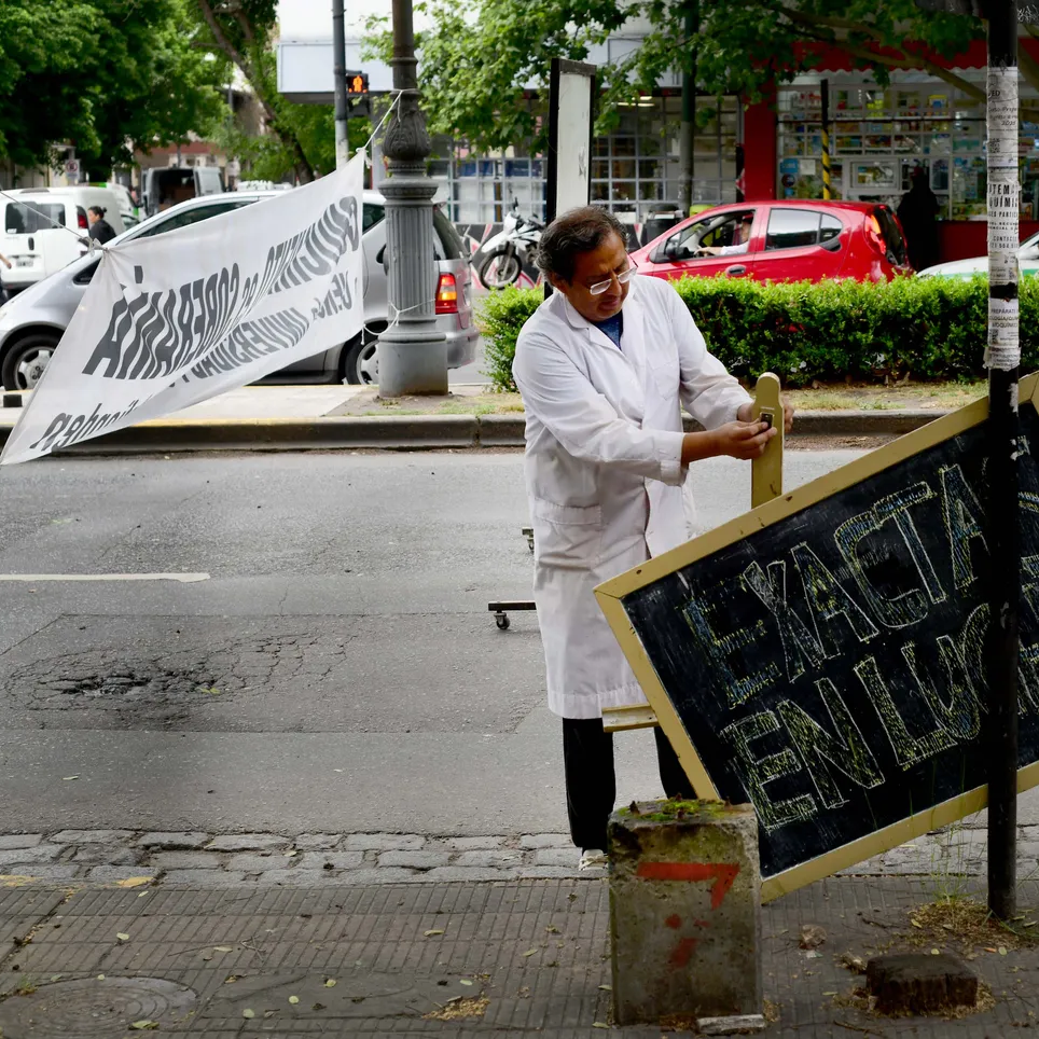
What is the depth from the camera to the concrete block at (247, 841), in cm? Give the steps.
Opposite edges: (205, 845), (290, 842)
Actual span parallel to the image plane ≈ 24.6 cm
Apparent span = √((290 - 205)² + (845 - 842)²) = 85 px
Focal length ≈ 1800 px
Depth = focal length · actual span / apparent span = 1800 · 24.6 / 85 = 520.9 cm
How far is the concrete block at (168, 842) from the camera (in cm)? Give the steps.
Opposite edges: (137, 840), (207, 840)
Actual span parallel to the image plane ≈ 20.3 cm
Apparent span = 207 - 137 = 70 px
Depth = focal length · actual span / apparent span = 1800 · 20.3 / 70 = 522.0 cm
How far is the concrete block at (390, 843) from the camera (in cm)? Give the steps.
Opposite edges: (345, 842), (426, 842)
Actual span parallel to the image plane ≈ 23.1 cm
Apparent span = 426 - 345 = 81 px
Depth = focal length · actual span / apparent span = 1800 · 23.1 / 81 = 513.3 cm
